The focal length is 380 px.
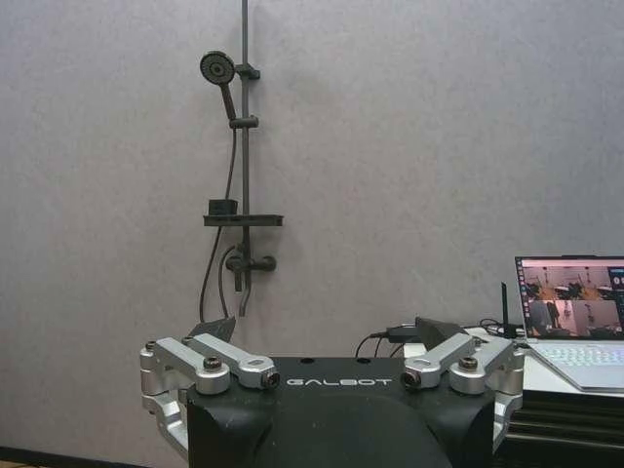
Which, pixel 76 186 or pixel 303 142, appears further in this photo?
pixel 76 186

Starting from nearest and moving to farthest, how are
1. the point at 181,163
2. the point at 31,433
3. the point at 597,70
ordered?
the point at 597,70 → the point at 181,163 → the point at 31,433

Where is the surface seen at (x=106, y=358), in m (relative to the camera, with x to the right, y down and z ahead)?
(-0.866, 0.528, 1.633)

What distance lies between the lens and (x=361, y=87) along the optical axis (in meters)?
1.361

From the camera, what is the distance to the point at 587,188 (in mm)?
1211

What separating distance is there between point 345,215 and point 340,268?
0.633 feet

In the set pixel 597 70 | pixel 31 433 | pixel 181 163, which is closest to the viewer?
pixel 597 70

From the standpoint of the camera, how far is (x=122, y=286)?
5.266ft

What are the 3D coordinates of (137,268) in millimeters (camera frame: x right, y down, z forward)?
(-707, 136, 1587)

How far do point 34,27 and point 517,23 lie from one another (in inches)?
77.04

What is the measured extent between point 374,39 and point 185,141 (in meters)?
0.812

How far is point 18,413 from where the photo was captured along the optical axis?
175.5 cm

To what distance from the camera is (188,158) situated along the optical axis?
1520 mm

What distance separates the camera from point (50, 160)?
1.677 metres

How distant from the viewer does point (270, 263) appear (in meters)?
1.424

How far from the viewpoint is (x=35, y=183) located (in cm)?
169.9

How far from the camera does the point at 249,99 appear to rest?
1.459 meters

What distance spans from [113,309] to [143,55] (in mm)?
1071

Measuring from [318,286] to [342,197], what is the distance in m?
0.339

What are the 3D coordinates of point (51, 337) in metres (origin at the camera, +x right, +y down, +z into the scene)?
(-1.152, 0.458, 1.699)

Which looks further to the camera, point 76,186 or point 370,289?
point 76,186

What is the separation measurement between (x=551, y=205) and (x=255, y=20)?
1.243 metres

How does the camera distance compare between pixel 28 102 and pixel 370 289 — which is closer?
pixel 370 289
